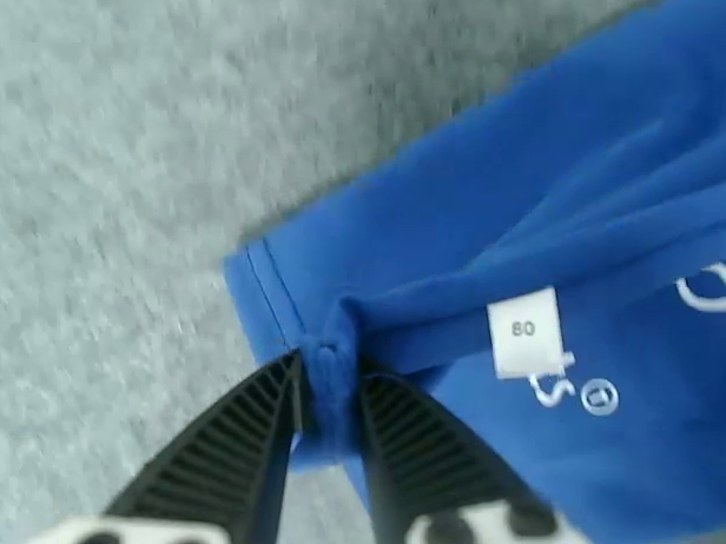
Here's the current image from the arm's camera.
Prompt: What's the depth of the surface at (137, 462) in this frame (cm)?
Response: 22.5 cm

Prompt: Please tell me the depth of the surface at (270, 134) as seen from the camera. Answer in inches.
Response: 7.6 in

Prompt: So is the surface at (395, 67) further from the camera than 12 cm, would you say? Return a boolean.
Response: true

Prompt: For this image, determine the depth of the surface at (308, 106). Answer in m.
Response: 0.191 m

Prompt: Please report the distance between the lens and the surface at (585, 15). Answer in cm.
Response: 17.9 cm

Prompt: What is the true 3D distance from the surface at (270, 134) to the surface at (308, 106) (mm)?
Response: 17 mm

